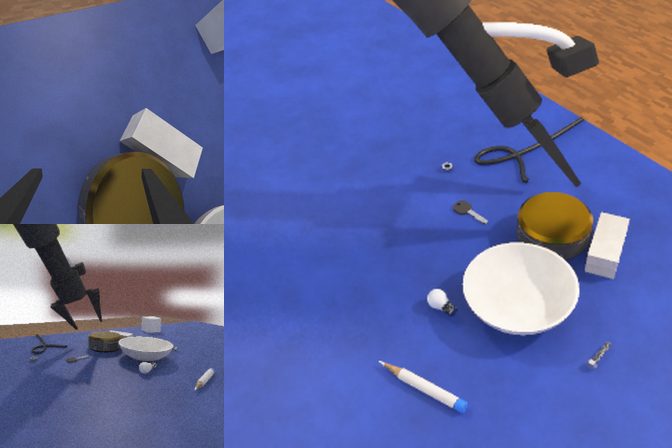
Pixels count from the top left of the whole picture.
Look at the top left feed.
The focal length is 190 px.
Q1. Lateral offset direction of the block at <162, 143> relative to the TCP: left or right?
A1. right

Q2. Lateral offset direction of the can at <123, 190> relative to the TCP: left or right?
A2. right

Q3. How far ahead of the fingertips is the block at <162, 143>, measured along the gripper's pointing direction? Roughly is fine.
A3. roughly 5 cm

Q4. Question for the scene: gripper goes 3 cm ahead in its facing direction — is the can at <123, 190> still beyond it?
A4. no

